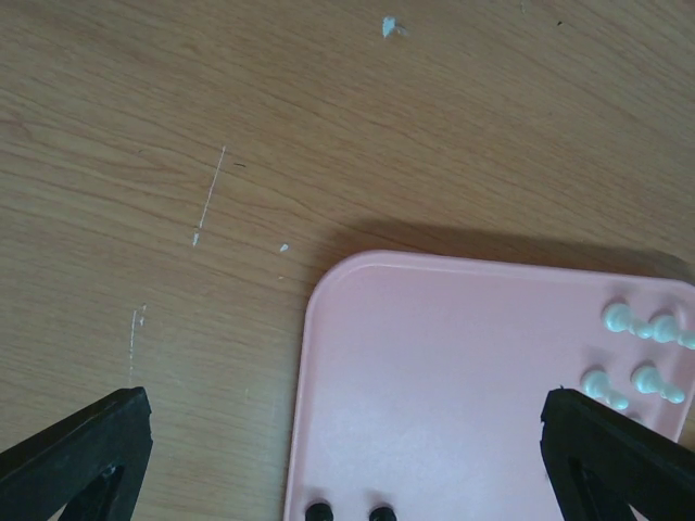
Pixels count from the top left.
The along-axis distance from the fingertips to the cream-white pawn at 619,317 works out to 0.12 m.
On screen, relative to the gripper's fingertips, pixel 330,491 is lower.
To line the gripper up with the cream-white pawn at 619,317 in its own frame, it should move 0.14 m right and 0.05 m down.
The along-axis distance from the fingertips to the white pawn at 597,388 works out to 0.11 m.
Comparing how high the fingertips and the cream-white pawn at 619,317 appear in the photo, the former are lower.
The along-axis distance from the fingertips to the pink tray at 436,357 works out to 0.11 m.
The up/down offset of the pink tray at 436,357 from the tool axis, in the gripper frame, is 0.07 m down.
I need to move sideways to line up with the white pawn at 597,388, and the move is 0.14 m right.
